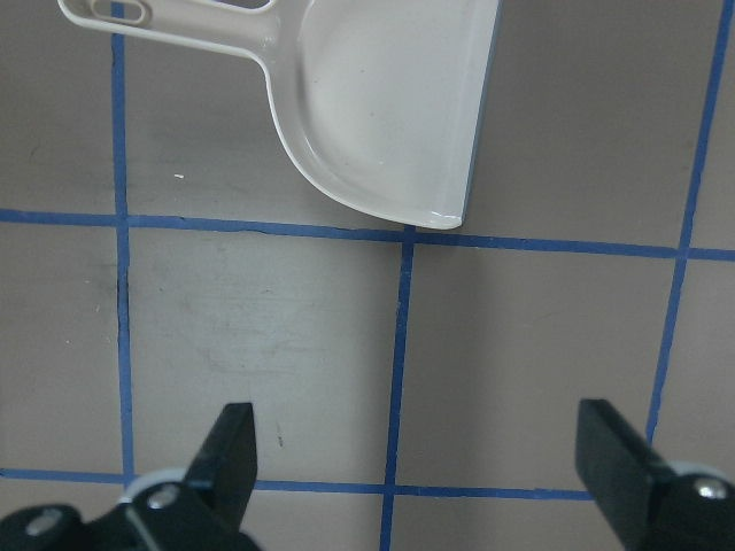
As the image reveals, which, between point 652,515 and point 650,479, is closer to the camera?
point 652,515

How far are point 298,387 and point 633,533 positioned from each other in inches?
16.52

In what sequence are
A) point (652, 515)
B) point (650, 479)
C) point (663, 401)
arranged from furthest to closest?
point (663, 401) > point (650, 479) > point (652, 515)

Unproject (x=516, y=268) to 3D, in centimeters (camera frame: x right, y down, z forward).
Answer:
(12.0, -0.5, 46.2)

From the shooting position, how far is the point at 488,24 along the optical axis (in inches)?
16.50

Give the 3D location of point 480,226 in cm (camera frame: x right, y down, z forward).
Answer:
(8.8, -4.0, 45.4)

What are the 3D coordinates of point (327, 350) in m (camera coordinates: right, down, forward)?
(-0.043, 0.067, 0.471)

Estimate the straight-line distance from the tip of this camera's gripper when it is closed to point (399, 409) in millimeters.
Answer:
336

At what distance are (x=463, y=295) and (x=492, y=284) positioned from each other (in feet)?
0.09

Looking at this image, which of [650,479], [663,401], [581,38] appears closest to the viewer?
[650,479]

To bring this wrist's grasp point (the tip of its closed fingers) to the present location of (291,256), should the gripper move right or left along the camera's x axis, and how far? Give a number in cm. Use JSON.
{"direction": "left", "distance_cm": 8.4}

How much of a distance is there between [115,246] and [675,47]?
19.16 inches

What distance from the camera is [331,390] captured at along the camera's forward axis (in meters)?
0.48

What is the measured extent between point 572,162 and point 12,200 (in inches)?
18.22

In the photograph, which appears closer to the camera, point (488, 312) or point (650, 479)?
point (650, 479)

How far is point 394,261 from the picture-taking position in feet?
1.50

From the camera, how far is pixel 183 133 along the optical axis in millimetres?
432

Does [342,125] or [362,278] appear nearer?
[342,125]

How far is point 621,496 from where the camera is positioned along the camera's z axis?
0.384ft

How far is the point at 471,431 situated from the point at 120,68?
0.43 m

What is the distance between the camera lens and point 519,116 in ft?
1.43

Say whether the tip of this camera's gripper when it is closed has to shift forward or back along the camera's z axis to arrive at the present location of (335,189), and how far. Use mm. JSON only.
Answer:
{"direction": "forward", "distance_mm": 280}

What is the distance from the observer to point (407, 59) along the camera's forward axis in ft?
1.39

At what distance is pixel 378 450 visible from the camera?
0.49 m

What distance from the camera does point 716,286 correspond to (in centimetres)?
47.1

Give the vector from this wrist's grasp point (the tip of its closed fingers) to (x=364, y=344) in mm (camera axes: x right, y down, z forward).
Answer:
(-22, 24, 312)

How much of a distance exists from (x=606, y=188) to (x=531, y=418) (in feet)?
0.70
